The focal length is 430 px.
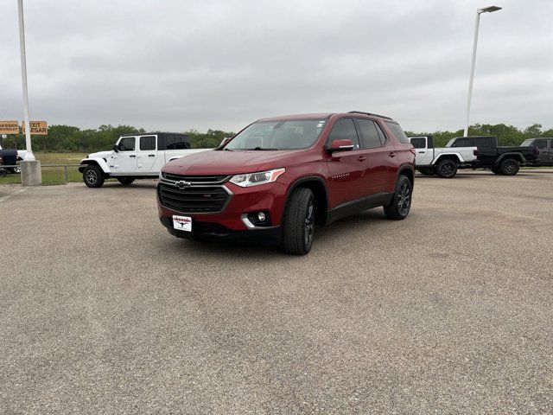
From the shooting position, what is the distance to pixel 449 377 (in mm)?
2557

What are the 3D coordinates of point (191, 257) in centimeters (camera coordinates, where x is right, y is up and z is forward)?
(-104, -61, 524)

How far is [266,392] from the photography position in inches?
94.7

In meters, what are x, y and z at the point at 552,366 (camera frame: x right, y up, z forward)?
(1.72, -0.99, 2.67)

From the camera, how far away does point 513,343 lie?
9.77 feet

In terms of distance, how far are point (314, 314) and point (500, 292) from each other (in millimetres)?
1835

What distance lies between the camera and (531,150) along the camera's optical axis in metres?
19.5

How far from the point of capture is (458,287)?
162 inches

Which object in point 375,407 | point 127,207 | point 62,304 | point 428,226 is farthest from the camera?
point 127,207

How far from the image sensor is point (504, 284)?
4.20m

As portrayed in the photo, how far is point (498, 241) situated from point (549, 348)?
3409mm

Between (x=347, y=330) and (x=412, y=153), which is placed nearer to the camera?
(x=347, y=330)

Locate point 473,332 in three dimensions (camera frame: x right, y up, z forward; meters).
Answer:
(1.45, -0.92, 3.15)

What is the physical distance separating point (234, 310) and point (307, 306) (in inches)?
24.3

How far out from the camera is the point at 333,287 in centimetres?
412

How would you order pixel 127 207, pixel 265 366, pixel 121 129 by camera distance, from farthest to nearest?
1. pixel 121 129
2. pixel 127 207
3. pixel 265 366

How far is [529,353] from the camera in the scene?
284 cm

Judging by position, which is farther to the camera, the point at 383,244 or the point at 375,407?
the point at 383,244

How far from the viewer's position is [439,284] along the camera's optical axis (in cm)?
419

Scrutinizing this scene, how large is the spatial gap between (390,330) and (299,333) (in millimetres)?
677

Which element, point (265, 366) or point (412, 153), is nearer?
point (265, 366)

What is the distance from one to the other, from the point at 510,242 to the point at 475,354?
12.3ft

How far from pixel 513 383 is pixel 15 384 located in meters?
2.89
